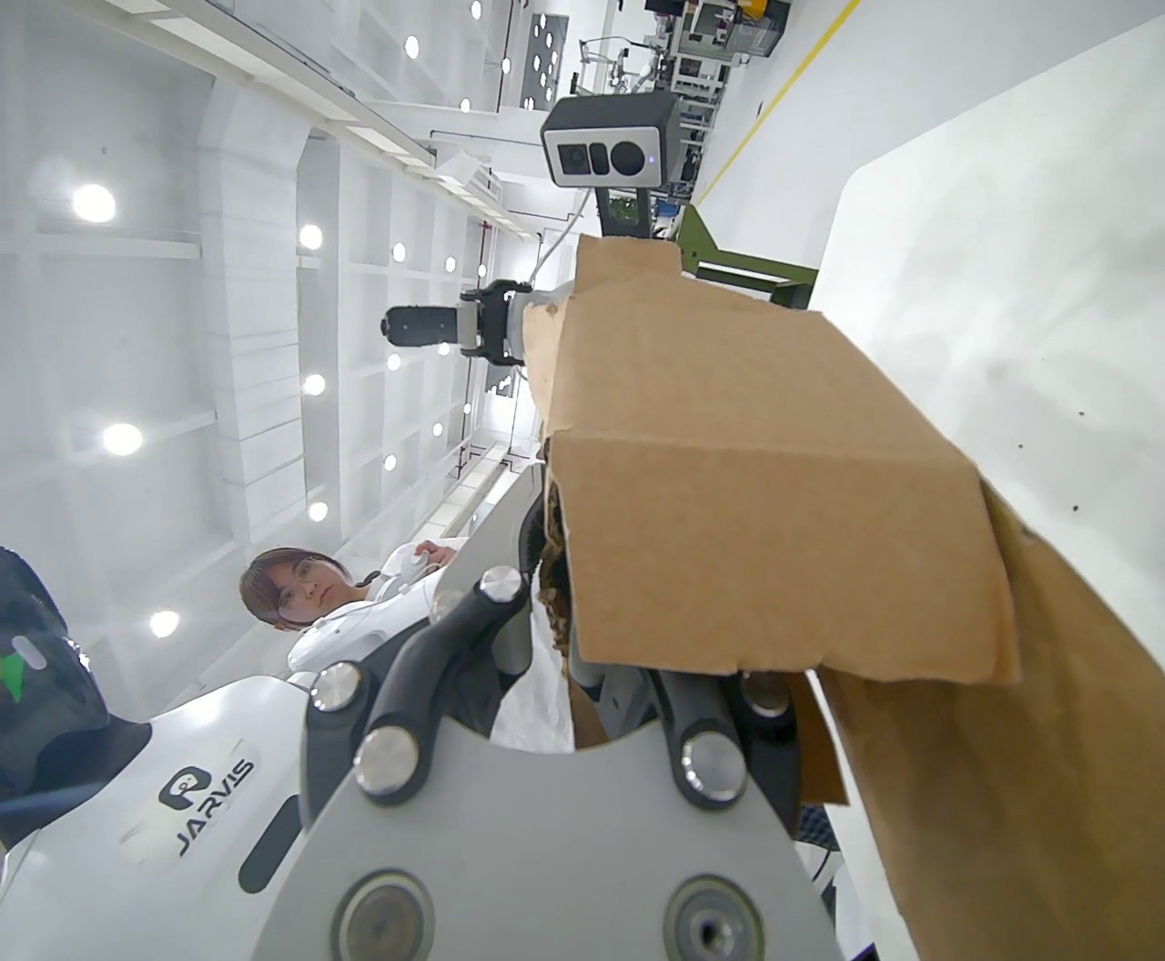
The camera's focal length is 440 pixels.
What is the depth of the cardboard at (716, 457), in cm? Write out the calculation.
True size ≈ 6.8 cm
Edge pixels: (551, 452), (973, 466)
Size in the image = √((973 - 551)² + (466 - 452)²) = 422 px
Depth = focal length × true size / size in the image = 440 × 6.8 / 422 = 7.1 cm
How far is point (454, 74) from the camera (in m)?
5.01
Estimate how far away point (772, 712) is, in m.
0.07
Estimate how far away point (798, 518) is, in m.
0.07
